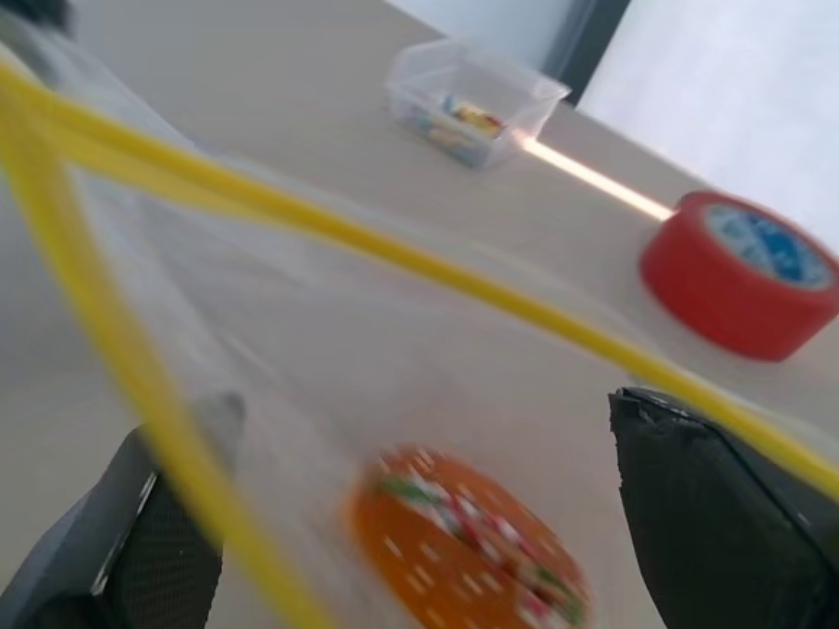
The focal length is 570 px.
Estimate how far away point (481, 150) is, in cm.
39.6
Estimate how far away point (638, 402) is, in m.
0.094
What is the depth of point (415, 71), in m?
0.413
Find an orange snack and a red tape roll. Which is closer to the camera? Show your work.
Orange snack: pixel (477, 568), depth ≈ 15.2 cm
Red tape roll: pixel (738, 274), depth ≈ 32.0 cm
Comparison: 15.2 < 32.0
Answer: orange snack
